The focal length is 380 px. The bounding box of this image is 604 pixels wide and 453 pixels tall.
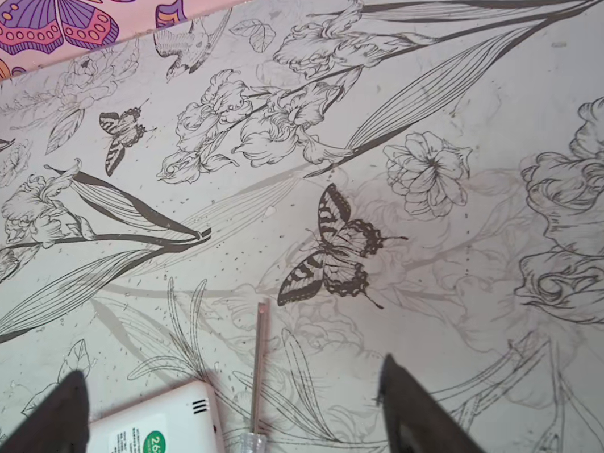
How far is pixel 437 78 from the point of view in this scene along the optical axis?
31.3 cm

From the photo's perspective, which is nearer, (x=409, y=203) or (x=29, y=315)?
(x=409, y=203)

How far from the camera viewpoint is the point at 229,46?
1.302 feet

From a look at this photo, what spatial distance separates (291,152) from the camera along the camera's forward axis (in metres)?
0.319

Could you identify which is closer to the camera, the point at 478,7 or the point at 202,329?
the point at 202,329

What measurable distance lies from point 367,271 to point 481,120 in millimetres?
130

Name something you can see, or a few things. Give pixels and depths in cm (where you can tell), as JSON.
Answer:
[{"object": "green sticker", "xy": [158, 449], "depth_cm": 23.7}, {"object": "clear-handled screwdriver", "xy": [254, 440]}]

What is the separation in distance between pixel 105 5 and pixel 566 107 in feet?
1.667

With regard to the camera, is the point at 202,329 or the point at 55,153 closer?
the point at 202,329

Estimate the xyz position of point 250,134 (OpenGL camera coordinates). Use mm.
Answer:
(-48, 79, -338)

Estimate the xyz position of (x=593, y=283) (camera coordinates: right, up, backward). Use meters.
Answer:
(0.149, -0.025, -0.239)

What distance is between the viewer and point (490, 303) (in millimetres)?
245

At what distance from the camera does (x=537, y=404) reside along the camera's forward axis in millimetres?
224

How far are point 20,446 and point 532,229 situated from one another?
10.43 inches

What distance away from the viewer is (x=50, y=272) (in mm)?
331

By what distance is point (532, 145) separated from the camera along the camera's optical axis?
0.902 feet

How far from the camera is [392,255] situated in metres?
0.268

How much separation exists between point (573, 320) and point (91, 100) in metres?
0.476
